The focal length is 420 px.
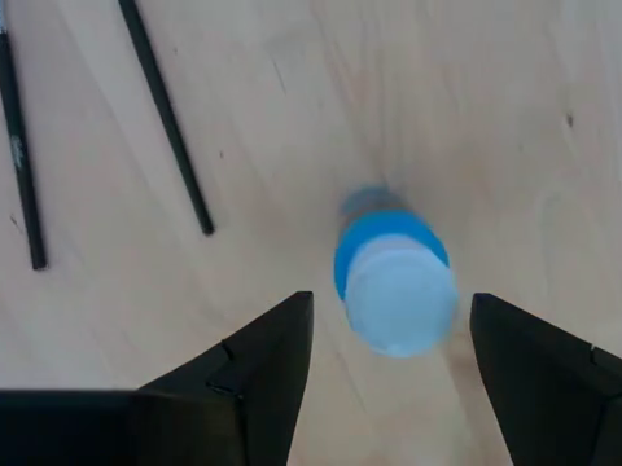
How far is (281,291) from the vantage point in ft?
0.669

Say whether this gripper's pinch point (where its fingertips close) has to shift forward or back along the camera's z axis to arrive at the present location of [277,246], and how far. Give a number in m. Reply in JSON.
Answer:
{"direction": "forward", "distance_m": 0.091}

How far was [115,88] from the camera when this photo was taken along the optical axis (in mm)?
190

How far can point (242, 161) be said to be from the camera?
19.2 centimetres

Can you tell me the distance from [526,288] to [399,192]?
78 mm

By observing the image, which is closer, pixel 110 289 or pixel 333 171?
pixel 333 171

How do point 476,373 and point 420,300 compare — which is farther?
point 476,373

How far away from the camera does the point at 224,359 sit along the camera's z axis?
6.9 cm

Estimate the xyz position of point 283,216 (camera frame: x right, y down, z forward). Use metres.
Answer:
(-0.012, -0.007, 0.196)

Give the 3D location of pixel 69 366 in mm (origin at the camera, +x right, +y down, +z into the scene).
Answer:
(-122, 68, 223)

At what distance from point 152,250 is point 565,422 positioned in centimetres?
18.4

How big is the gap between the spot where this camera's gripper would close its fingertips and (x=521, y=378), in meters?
0.038

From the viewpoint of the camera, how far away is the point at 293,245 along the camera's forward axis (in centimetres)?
19.8

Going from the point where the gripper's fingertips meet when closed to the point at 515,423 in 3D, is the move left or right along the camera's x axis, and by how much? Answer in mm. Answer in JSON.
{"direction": "right", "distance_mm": 20}

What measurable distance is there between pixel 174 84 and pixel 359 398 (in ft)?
0.567

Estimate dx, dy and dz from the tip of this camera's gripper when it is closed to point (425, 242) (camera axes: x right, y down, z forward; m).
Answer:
(0.010, -0.018, 0.003)

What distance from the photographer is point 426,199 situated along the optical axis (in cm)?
18.8

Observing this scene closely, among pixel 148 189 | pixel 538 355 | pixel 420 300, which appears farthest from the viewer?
pixel 148 189

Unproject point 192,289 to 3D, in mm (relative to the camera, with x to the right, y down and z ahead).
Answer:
(-56, 27, 207)

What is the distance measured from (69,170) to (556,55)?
8.69 inches

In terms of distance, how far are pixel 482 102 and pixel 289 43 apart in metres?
0.087

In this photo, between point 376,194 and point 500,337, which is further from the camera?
point 376,194

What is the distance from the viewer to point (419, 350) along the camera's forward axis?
0.098m

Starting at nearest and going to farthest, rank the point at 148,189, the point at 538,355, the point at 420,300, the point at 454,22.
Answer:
the point at 538,355 → the point at 420,300 → the point at 454,22 → the point at 148,189

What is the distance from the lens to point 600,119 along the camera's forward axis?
0.173 metres

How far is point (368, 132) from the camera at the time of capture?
7.24 inches

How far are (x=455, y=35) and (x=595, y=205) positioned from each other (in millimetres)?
100
